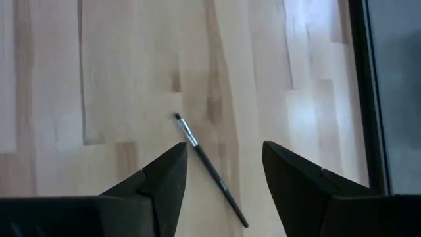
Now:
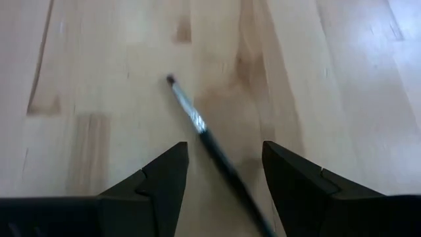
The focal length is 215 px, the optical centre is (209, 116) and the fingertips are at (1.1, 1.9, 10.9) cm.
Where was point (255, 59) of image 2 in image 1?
[217, 101]
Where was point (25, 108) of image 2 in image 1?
[81, 141]
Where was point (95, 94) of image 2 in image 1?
[126, 129]
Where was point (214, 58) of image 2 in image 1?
[194, 103]
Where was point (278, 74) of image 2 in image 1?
[228, 111]
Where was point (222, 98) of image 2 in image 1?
[199, 127]
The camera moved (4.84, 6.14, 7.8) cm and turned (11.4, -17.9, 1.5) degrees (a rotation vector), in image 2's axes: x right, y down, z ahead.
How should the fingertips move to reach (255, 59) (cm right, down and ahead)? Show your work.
Same point in image 1: (217, 101)
Lens distortion: small
Corrected for the turn = (217, 101) rotated by (-11.4, 17.9, -1.5) degrees = (288, 144)
Disparity in y = 144 - 59 = 85 px
Pixels from centre = 144 - 116 = 28 px
Depth = (focal length * move down - pixels from centre * move ahead) / disparity = (215 * 6.14 - 28 * 7.8) / 85 = (1320.1 - 218.4) / 85 = 1101.7 / 85 = 13.0 cm
Right of the camera = (x - centre x) * depth / focal length = (255 - 209) * 13.0 / 215 = 2.8 cm
Down from the camera = (y - centre y) * depth / focal length = (59 - 116) * 13.0 / 215 = -3.4 cm
Offset = (right, down, depth) - fingertips = (2.8, -3.4, 13.0) - (1.1, 1.9, 10.9) = (1.7, -5.3, 2.1) cm
Is that point where the fingertips would close? no
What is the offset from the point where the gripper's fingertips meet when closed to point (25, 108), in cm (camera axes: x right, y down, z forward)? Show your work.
Same point in image 1: (81, 141)
Lens distortion: small
Corrected for the turn = (81, 141) rotated by (-11.4, 17.9, -1.5) degrees = (158, 183)
Disparity in x = 158 - 25 = 133 px
Pixels from centre = 158 - 209 = -51 px
Depth = (focal length * move right - pixels from centre * move ahead) / disparity = (215 * 4.84 - (-51) * 7.8) / 133 = (1040.6 - (-397.8)) / 133 = 1438.4 / 133 = 10.8 cm
Right of the camera: about -9.4 cm
Down from the camera: about -0.4 cm
Offset = (right, down, depth) - fingertips = (-9.4, -0.4, 10.8) - (1.1, 1.9, 10.9) = (-10.5, -2.3, -0.1) cm
Is that point where the fingertips would close? no
